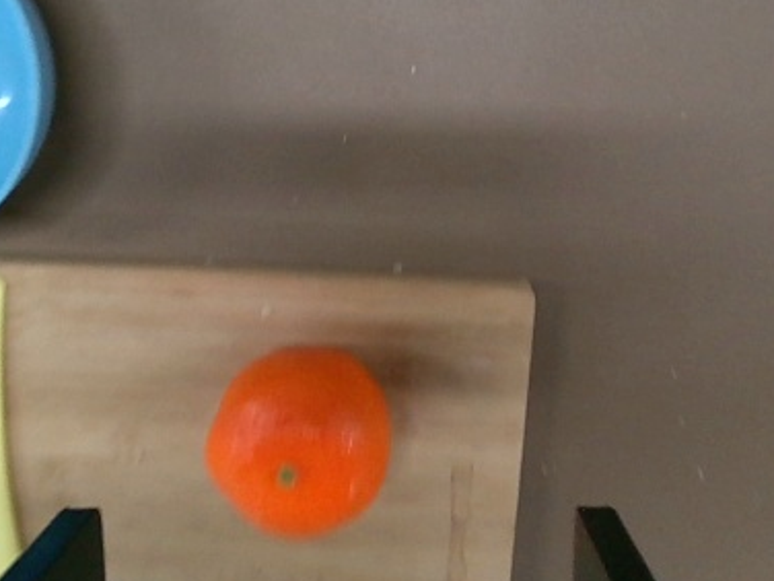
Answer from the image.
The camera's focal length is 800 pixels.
the orange @ (299, 429) left or right of hand	Left.
forward end effector travel left to the orange @ (299, 429)	13 cm.
